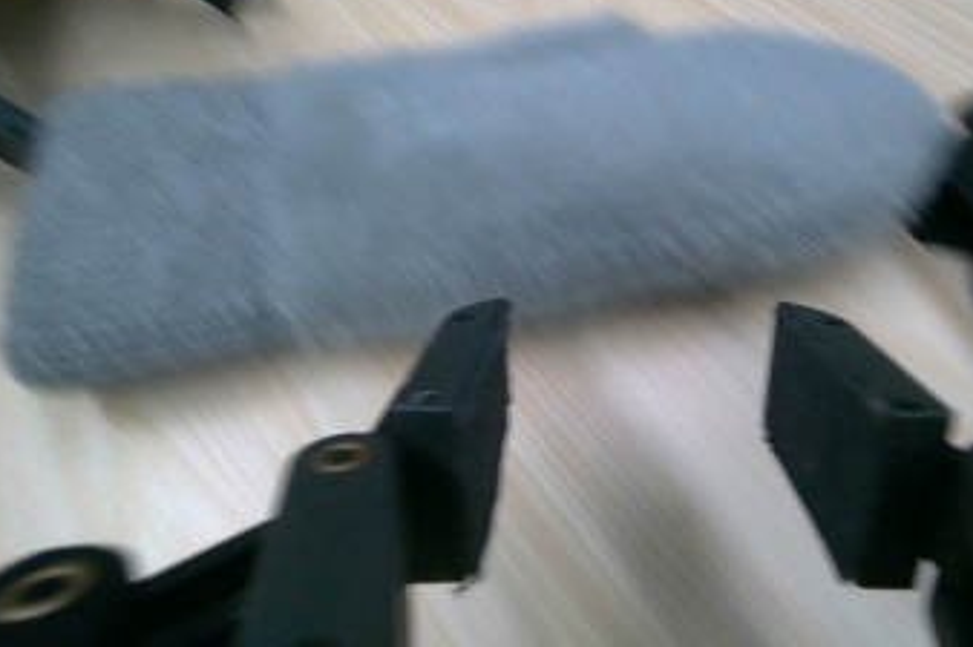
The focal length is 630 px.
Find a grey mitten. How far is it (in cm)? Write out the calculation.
Position in the image: (459, 202)
Edge pixels: (14, 249), (946, 116)
Size in the image = √((946 − 14)² + (249 − 116)²) = 941 px
Actual size ≈ 22.8 cm
Depth = focal length × actual size ÷ size in the image = 630 × 22.8 ÷ 941 = 15.3 cm
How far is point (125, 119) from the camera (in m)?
0.167
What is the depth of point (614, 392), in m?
0.149
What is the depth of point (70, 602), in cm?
5.2
